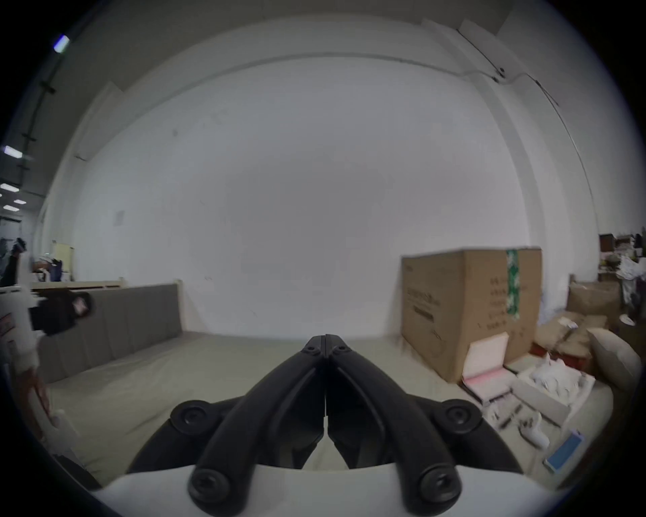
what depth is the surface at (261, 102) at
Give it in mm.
From the viewpoint of this photo, the surface at (261, 102) is 1231 mm away.
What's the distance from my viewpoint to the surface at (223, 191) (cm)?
Measured from the camera, the surface at (223, 191) is 117.5 cm away.
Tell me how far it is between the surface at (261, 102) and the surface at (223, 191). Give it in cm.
Taking depth into account, the surface at (261, 102) and the surface at (223, 191) are 88.9 cm apart.
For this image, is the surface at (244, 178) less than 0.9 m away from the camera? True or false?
false
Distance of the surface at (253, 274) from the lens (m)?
The depth of the surface at (253, 274) is 1.132 m.
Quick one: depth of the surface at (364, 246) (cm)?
Relative to the camera, the surface at (364, 246) sits at a depth of 112.6 cm.
